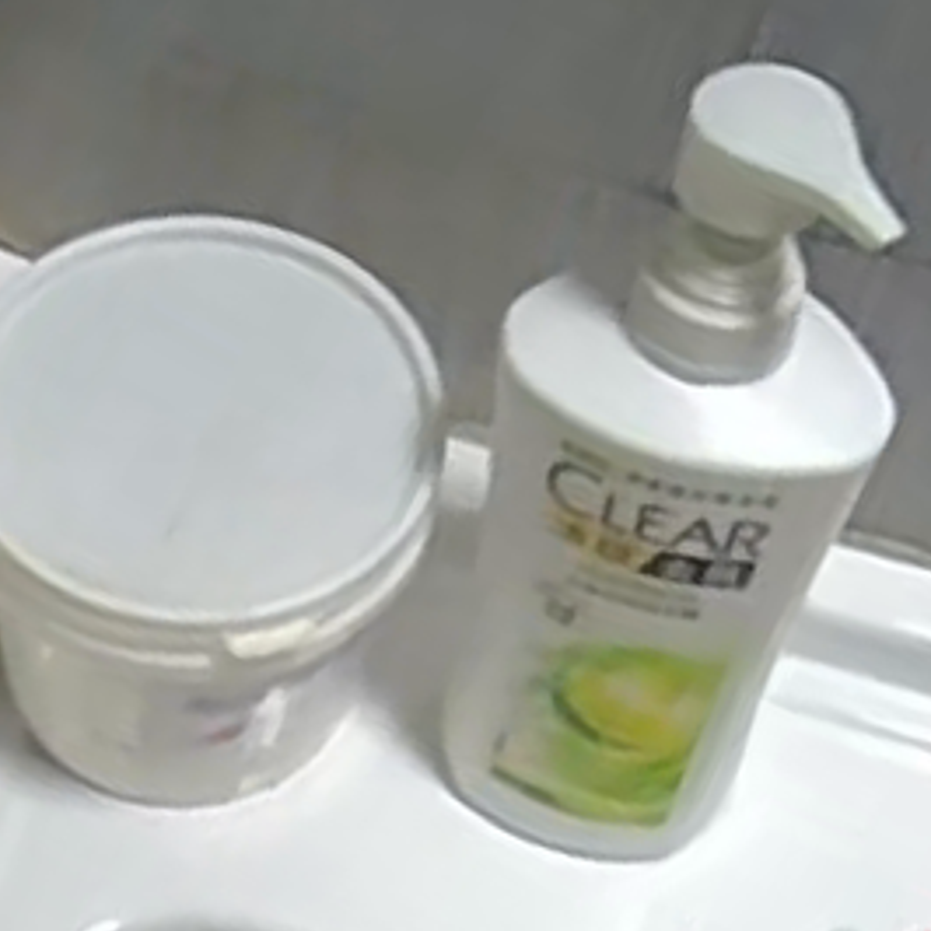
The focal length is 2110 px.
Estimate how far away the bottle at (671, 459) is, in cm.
51.8
